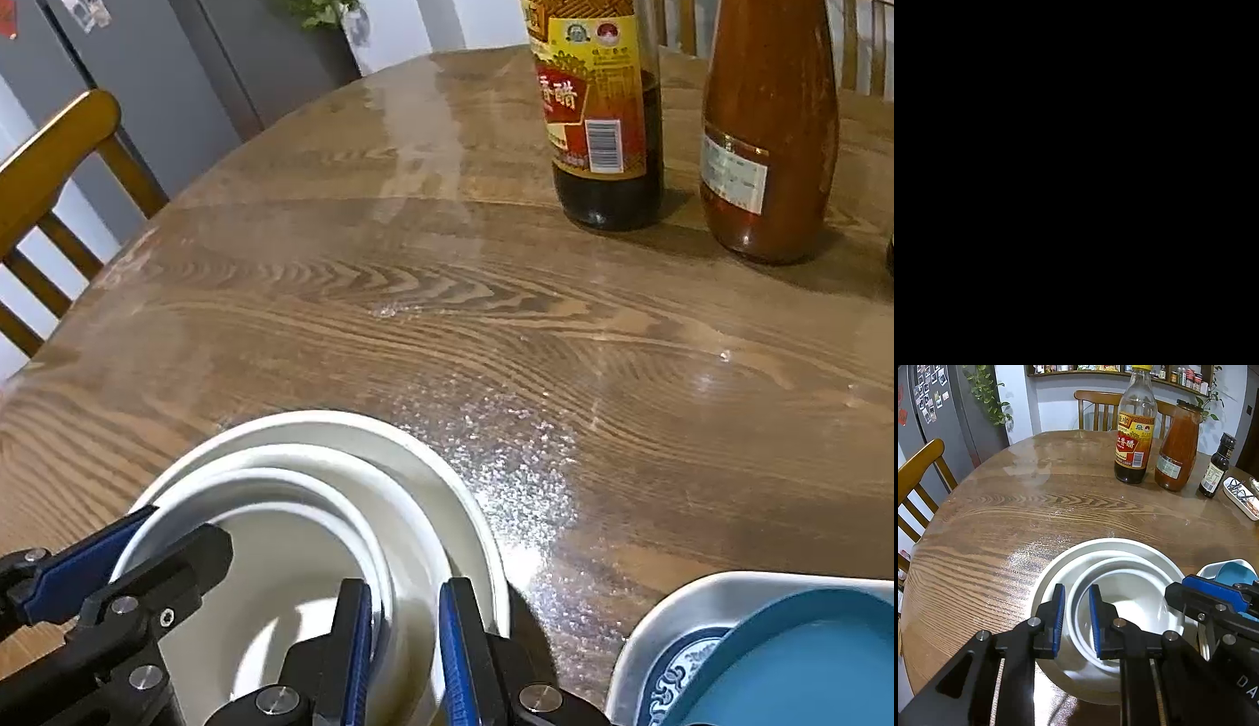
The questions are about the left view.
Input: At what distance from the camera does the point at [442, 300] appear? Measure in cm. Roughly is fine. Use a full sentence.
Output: The point at [442, 300] sits 29 cm from the camera.
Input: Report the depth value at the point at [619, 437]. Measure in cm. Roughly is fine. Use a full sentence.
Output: The point at [619, 437] has a depth from the camera of 21 cm.
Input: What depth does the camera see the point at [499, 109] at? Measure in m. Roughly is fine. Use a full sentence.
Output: The range from the camera to the point at [499, 109] is 0.44 m.
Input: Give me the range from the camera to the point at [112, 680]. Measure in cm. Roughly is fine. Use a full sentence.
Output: Measured from the camera, the point at [112, 680] is 7 cm away.
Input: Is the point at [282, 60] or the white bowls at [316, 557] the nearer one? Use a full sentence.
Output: Comparing the point at [282, 60] with the white bowls at [316, 557], the nearer to the camera is the white bowls at [316, 557].
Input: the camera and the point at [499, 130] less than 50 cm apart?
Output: yes
